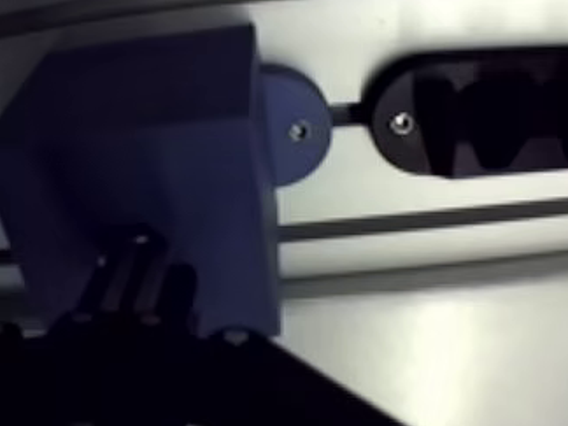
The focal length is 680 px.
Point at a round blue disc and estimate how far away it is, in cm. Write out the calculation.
Pixel: (293, 148)
Endpoints: (292, 68), (307, 176)
Span in the image = √((307 − 292)² + (176 − 68)²) = 109 px
Real span ≈ 3.9 cm
Depth = focal length × real span / span in the image = 680 × 3.9 / 109 = 24.3 cm
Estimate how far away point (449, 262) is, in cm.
27.7
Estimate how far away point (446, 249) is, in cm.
27.3
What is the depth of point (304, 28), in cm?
22.0
